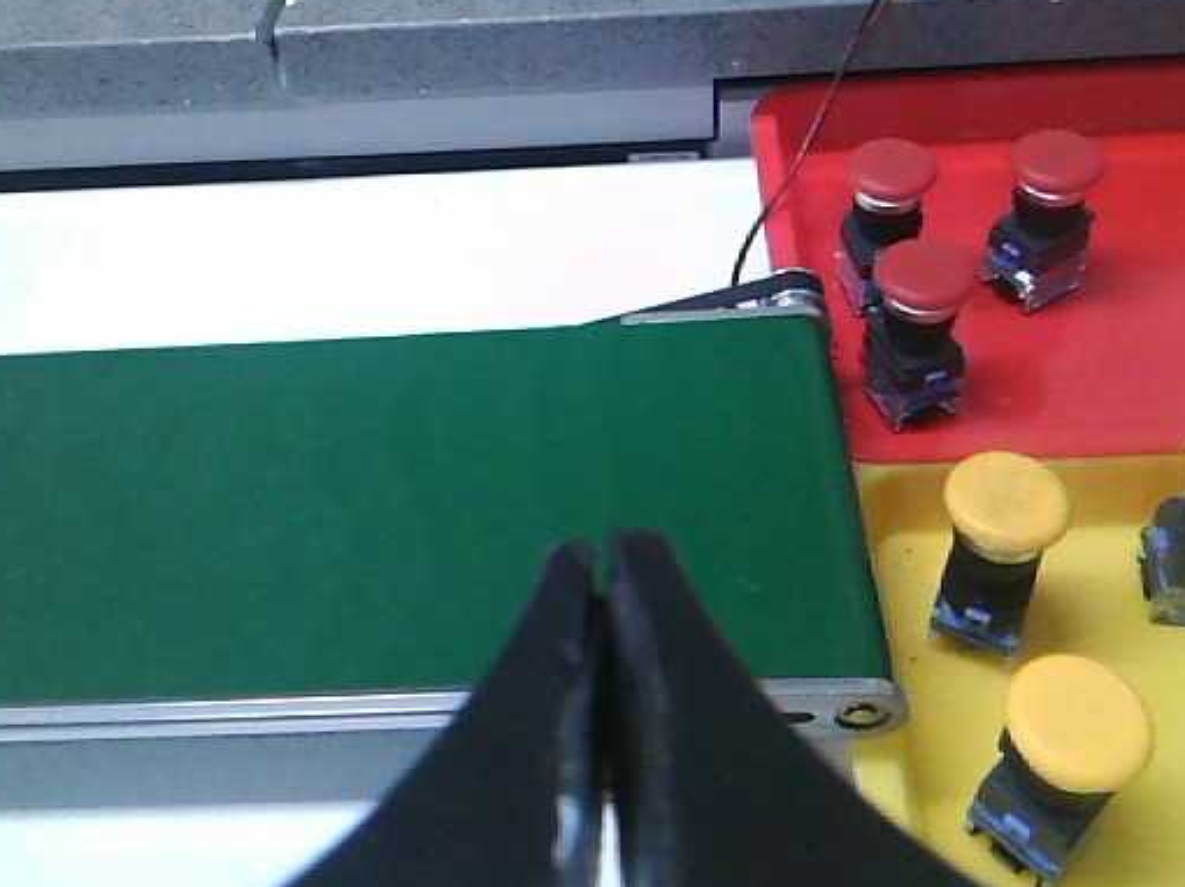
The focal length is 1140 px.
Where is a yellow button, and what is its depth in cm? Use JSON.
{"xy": [1079, 723], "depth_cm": 30.9}
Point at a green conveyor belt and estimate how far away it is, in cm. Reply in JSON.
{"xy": [310, 516], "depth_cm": 38.7}
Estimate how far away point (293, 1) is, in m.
0.590
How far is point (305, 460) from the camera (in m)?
0.403
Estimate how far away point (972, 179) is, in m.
0.591
